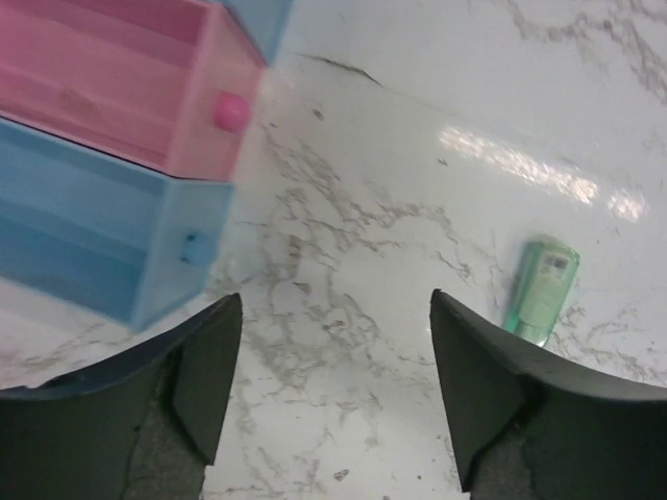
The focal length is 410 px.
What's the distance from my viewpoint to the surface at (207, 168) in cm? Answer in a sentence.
The range from the camera to the surface at (207, 168) is 21.1cm.

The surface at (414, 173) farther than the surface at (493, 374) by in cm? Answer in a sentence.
Relative to the surface at (493, 374), the surface at (414, 173) is further back by 15.5cm.

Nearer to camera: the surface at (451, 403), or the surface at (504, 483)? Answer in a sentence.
Of the surface at (451, 403) and the surface at (504, 483), the shallower in depth is the surface at (504, 483).

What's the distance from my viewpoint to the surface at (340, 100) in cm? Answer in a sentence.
In camera coordinates, the surface at (340, 100) has a depth of 24.1cm.

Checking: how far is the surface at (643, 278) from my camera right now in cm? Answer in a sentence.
Looking through the camera, the surface at (643, 278) is about 24.1cm away.

